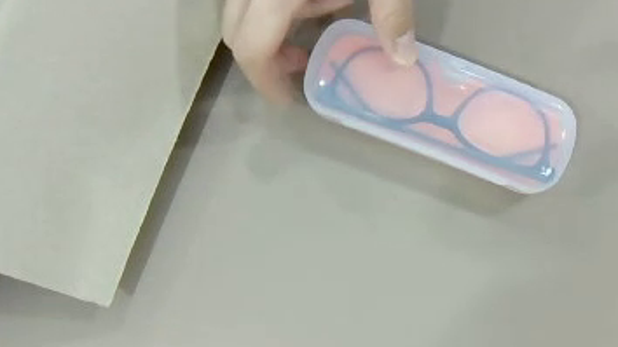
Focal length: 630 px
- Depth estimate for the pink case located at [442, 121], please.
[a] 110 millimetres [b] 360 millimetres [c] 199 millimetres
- b
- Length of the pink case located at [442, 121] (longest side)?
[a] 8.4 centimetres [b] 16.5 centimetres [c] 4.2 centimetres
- b
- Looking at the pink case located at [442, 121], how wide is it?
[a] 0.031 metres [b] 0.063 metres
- b
